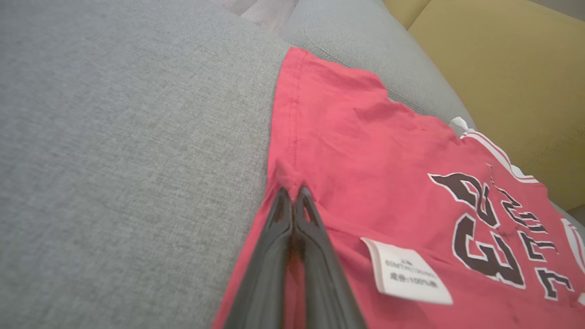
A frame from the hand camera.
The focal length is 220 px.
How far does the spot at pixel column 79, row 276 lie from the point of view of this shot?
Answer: 69 millimeters
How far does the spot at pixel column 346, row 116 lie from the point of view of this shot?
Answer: 183 millimeters
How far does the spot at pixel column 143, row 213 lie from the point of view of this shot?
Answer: 87 millimeters
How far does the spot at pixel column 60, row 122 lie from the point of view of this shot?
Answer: 94 millimeters
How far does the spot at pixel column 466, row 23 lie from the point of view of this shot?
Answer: 834 millimeters
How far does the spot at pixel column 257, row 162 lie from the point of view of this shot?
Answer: 124 millimeters
